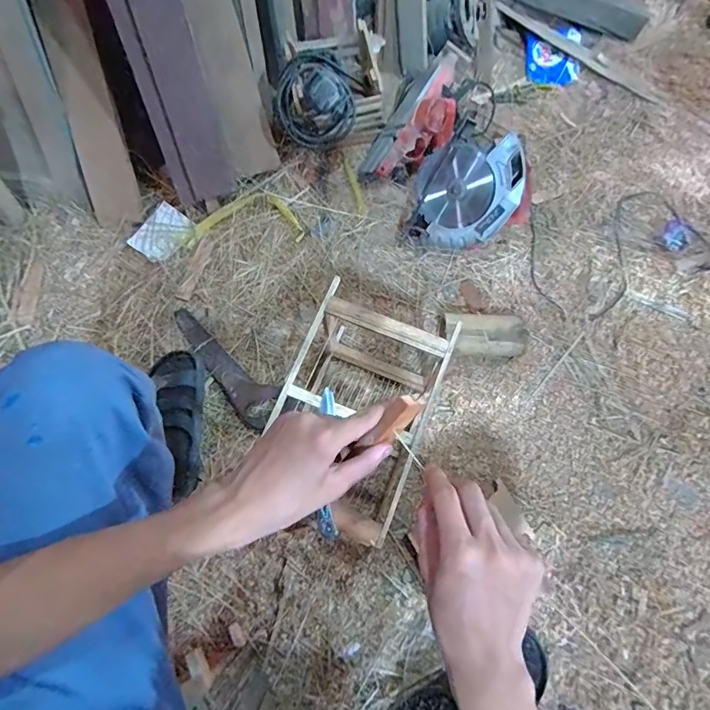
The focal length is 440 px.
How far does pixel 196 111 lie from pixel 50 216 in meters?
0.446

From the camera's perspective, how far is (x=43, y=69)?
90.0cm

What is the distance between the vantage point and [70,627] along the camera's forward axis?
0.305 metres

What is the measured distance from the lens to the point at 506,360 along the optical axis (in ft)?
3.009

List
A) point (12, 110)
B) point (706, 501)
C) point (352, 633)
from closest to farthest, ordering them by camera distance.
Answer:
1. point (352, 633)
2. point (706, 501)
3. point (12, 110)

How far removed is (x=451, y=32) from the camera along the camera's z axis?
112.0 cm

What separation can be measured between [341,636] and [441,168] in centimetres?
85.9

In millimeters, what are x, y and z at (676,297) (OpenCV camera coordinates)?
(708, -128, 971)

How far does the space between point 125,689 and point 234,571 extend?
387 millimetres

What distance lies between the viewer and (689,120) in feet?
3.788

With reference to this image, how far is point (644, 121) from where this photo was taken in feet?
3.740

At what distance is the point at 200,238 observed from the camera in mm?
1017

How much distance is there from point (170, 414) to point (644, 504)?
0.867m

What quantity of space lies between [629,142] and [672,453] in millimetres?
783

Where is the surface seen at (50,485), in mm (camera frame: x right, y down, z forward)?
(-233, 100, 337)

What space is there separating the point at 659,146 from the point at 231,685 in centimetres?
144.4

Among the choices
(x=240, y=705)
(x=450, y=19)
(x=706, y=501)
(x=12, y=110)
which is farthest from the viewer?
(x=450, y=19)

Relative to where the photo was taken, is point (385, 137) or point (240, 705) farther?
point (385, 137)

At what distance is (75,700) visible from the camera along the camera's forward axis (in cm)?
34.7

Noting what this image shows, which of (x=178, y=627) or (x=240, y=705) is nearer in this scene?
(x=240, y=705)

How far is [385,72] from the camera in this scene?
3.927ft

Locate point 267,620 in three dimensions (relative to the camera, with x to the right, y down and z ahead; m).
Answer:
(-0.145, 0.440, 0.730)
